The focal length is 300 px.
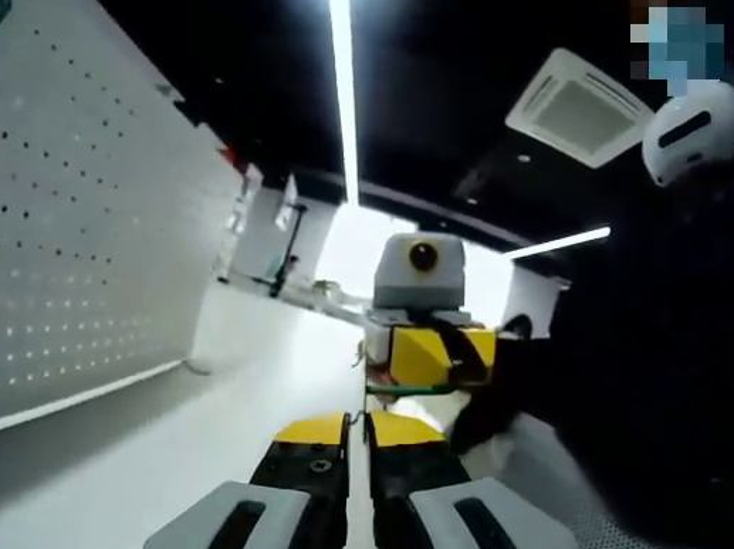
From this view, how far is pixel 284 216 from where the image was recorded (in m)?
2.181

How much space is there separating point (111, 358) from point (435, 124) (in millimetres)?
3198

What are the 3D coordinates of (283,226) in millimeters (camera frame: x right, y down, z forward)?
(-645, -372, 2248)

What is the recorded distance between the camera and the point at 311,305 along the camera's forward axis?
347.3 centimetres

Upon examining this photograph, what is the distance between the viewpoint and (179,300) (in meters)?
0.418

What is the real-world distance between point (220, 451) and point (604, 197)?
4.079m

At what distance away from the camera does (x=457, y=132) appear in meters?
2.817

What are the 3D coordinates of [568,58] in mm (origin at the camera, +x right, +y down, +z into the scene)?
(1207, -1244, 1121)

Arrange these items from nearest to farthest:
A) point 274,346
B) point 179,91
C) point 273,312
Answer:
1. point 274,346
2. point 273,312
3. point 179,91

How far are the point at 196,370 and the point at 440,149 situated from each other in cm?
343.8

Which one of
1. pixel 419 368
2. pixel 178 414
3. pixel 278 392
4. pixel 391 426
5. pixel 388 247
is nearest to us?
pixel 391 426

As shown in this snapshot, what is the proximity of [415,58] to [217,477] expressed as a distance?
266.2 centimetres

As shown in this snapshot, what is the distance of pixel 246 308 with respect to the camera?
4.075ft

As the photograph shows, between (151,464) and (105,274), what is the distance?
0.688 ft

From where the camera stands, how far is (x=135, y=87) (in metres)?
0.188

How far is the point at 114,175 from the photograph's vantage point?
0.213 metres

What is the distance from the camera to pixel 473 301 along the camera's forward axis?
5132 mm

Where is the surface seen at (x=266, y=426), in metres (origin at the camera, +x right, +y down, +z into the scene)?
(-0.144, 0.222, 0.382)

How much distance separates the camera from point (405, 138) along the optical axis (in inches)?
128.49

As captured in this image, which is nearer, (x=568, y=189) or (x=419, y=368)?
(x=419, y=368)

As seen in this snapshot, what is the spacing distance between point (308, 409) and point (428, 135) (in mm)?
3199

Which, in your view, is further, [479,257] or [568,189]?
[479,257]

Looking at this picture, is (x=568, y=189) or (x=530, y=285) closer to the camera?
(x=568, y=189)
